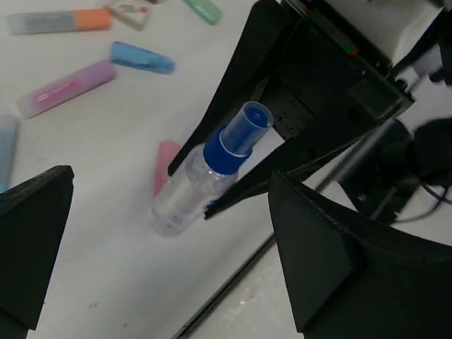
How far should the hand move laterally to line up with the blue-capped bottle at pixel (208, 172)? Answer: 2.0 cm to the right
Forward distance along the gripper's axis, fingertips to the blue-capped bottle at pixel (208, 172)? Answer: 2.9 cm
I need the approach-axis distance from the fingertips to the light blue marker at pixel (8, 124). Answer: 16.3 cm
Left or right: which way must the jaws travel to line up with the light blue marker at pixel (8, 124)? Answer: left
